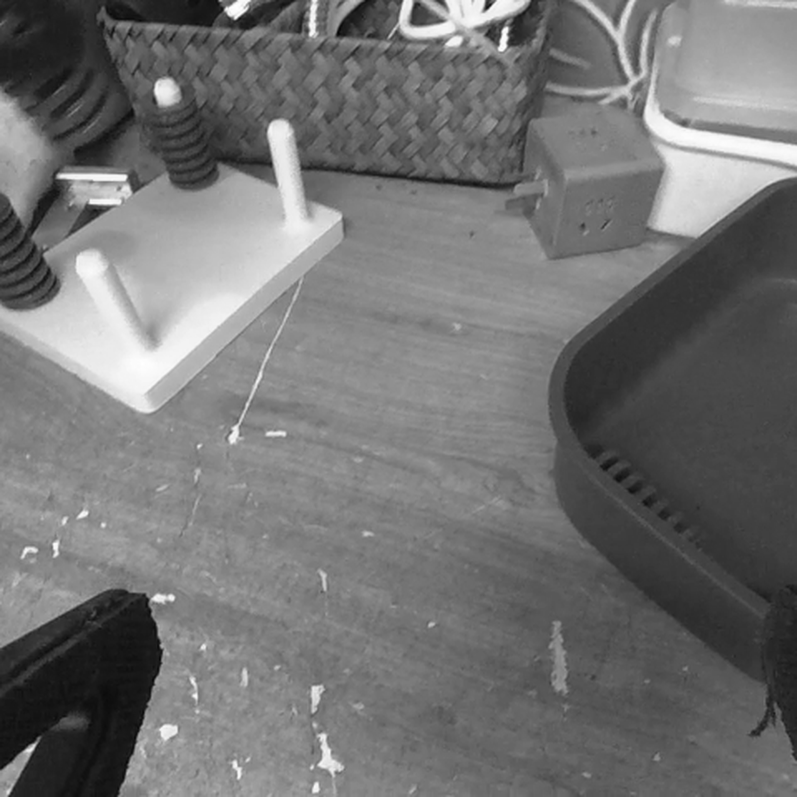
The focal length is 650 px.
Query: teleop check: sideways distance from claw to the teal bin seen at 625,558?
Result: Right: 0.062 m
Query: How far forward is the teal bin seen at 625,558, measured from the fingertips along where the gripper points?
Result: 0.121 m
